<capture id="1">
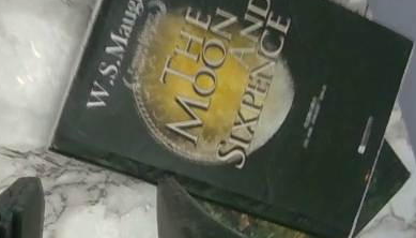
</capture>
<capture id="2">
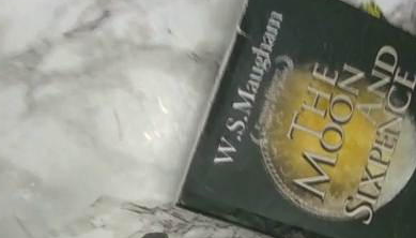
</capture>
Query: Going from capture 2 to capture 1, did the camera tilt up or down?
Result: Down
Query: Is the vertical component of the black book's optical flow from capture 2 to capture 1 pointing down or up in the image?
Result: Up
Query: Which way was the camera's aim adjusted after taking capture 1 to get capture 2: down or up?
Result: Up
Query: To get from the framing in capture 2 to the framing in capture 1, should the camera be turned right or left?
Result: Right
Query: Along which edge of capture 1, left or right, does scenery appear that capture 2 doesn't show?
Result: Right
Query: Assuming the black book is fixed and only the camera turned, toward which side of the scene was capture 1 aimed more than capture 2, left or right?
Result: Right
